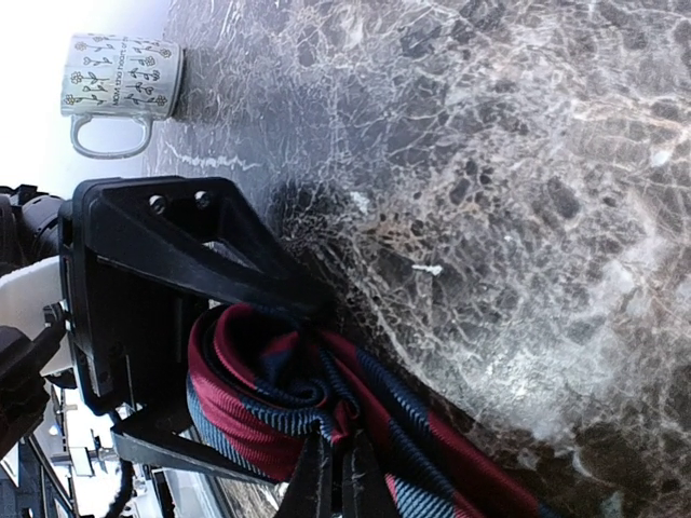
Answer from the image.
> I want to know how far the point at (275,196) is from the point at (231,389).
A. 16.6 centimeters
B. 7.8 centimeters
B. 7.8 centimeters
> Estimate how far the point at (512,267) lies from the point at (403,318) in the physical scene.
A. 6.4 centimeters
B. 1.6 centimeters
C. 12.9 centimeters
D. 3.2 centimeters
D. 3.2 centimeters
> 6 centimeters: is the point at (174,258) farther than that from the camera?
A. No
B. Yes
B. Yes
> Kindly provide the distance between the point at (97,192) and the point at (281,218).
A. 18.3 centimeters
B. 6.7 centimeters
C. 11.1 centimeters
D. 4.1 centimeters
B. 6.7 centimeters
